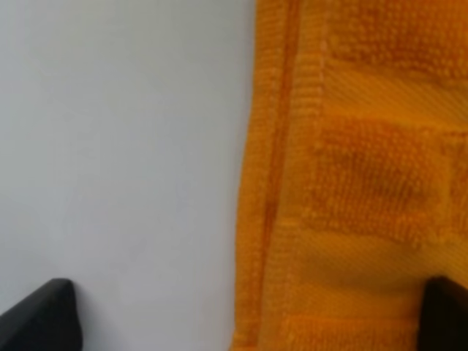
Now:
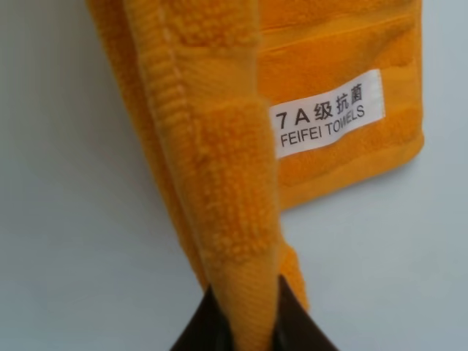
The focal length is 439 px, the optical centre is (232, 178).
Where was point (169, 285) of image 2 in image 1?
out of view
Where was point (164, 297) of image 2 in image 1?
out of view
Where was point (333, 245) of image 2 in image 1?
out of view
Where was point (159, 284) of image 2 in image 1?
out of view
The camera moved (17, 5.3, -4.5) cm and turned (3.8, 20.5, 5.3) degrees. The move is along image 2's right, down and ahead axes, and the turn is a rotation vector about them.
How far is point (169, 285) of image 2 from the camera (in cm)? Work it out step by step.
Match in image 1: out of view, so can't triangulate
Estimated depth ≈ 26.1 cm
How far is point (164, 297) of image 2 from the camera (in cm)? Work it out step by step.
Match in image 1: out of view, so can't triangulate
Estimated depth ≈ 26.3 cm
